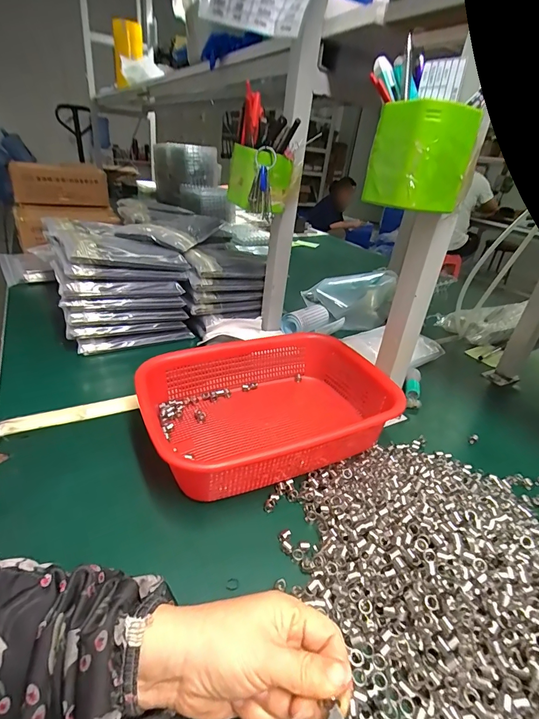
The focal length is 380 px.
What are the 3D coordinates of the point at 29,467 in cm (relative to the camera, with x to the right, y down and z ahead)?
(-25.1, 11.3, 39.3)

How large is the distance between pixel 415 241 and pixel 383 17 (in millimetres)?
273

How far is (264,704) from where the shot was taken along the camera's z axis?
21.1 centimetres

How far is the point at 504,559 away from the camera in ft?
1.014

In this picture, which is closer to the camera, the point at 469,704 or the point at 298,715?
the point at 298,715

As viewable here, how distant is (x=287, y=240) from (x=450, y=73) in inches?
13.59

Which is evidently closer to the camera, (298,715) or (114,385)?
(298,715)

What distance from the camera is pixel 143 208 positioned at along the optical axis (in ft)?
3.317

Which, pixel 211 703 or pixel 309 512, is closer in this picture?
pixel 211 703

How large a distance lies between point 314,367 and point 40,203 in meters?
1.206

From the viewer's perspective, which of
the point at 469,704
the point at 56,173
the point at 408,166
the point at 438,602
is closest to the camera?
the point at 469,704

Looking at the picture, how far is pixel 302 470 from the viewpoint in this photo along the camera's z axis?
406mm

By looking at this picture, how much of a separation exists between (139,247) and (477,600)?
651 millimetres

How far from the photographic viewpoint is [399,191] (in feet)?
1.098

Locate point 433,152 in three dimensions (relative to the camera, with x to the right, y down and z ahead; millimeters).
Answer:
(135, -171, 311)

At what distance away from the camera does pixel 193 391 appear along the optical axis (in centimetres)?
51.2

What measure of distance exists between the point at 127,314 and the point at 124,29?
5.111 feet

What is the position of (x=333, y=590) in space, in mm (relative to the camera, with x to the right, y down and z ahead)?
(51, 186, 302)

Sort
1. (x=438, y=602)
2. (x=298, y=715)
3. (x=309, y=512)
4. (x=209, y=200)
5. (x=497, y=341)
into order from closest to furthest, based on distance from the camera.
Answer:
(x=298, y=715) < (x=438, y=602) < (x=309, y=512) < (x=497, y=341) < (x=209, y=200)

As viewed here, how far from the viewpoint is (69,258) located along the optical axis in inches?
21.93

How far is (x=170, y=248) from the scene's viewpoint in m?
0.667

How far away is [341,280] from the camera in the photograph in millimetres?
884

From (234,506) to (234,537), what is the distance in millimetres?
32
